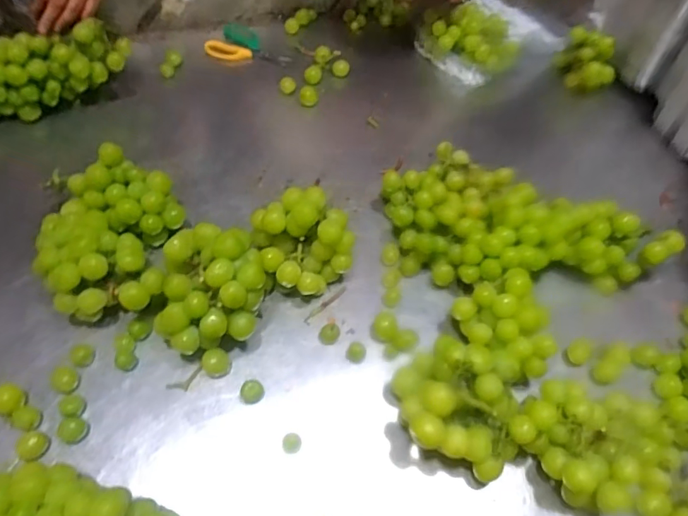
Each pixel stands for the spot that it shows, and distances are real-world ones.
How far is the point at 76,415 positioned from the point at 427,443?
1.117 feet

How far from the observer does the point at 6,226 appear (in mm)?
685

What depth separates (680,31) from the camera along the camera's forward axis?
2.485 ft

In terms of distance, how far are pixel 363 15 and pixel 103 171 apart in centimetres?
58.6

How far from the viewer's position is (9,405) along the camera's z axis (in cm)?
48.0

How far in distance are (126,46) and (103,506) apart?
629mm

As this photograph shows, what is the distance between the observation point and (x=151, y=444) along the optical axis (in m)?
0.478

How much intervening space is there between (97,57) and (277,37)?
1.037 ft

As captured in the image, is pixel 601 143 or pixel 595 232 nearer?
pixel 595 232

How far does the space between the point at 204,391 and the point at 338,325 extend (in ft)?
0.524

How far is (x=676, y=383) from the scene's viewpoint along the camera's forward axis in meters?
0.516

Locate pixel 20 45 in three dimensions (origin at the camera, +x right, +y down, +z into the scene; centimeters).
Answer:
(-44.2, -29.1, 66.2)

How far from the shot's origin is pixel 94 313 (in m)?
0.524

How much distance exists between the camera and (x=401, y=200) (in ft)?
2.086

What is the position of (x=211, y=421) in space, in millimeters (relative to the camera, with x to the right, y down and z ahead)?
(-136, 167, 495)

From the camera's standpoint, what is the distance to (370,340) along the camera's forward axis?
55.1 cm

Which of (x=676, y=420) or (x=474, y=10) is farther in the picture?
(x=474, y=10)

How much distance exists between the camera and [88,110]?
754 millimetres

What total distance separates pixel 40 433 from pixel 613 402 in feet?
1.810

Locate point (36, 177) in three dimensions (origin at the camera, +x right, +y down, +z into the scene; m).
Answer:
(-0.455, -0.119, 0.716)

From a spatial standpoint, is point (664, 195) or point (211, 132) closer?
point (664, 195)

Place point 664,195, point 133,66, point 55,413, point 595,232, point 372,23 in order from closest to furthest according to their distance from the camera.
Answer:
point 55,413 → point 595,232 → point 664,195 → point 133,66 → point 372,23

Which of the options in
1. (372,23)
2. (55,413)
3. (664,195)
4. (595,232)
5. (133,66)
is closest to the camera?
(55,413)
